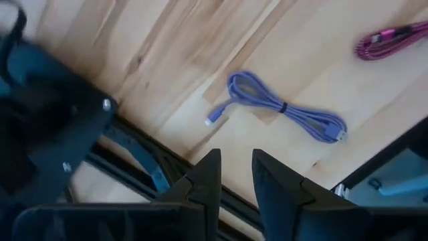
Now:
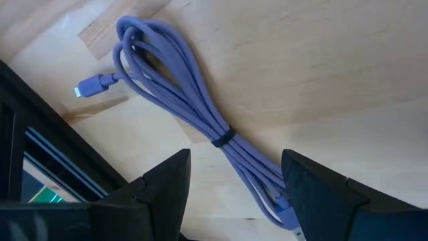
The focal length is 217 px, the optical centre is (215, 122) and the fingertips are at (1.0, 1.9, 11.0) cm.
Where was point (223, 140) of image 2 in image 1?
[284, 108]
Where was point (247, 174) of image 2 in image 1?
[299, 120]
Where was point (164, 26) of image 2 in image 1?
[247, 71]
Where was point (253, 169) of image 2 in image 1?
[301, 116]
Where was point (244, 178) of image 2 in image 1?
[299, 124]
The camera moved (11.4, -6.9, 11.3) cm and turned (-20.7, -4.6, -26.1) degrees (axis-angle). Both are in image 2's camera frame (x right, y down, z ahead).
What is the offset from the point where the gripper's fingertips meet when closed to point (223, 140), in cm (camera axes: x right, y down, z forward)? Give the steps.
Match in image 1: (284, 108)
Lens distortion: small
Corrected for the turn = (284, 108) rotated by (20.7, 4.6, 26.1) degrees = (326, 66)
Disparity in x = 326 - 223 = 103 px
Pixels from centre = 326 - 215 = 111 px
Depth = (focal length * move right - pixels from centre * move ahead) / disparity = (217 * 11.4 - 111 * 11.3) / 103 = (2473.8 - 1254.3) / 103 = 1219.5 / 103 = 11.8 cm
Right of the camera = (x - centre x) * depth / focal length = (223 - 215) * 11.8 / 217 = 0.4 cm
Down from the camera = (y - centre y) * depth / focal length = (140 - 122) * 11.8 / 217 = 1.0 cm
From the fingertips = (right, down, depth) - fingertips = (0.4, 1.0, 11.8) - (1.0, 1.9, 11.0) = (-0.6, -0.9, 0.8) cm
Would the fingertips close on that exact spot? maybe
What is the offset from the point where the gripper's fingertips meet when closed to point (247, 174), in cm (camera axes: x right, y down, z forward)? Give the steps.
Match in image 1: (299, 120)
Lens distortion: small
Corrected for the turn = (299, 120) rotated by (20.7, 4.6, 26.1) degrees = (333, 85)
Disparity in y = 85 - 174 = -89 px
Pixels from centre = 85 - 122 = -37 px
Depth = (focal length * move down - pixels from centre * move ahead) / disparity = (217 * (-6.9) - (-37) * 11.3) / (-89) = (-1497.3 - (-418.1)) / (-89) = -1079.2 / (-89) = 12.1 cm
Right of the camera = (x - centre x) * depth / focal length = (247 - 215) * 12.1 / 217 = 1.8 cm
Down from the camera = (y - centre y) * depth / focal length = (174 - 122) * 12.1 / 217 = 2.9 cm
From the fingertips = (right, down, depth) - fingertips = (1.8, 2.9, 12.1) - (1.0, 1.9, 11.0) = (0.8, 1.0, 1.1) cm
Would the fingertips close on that exact spot? maybe
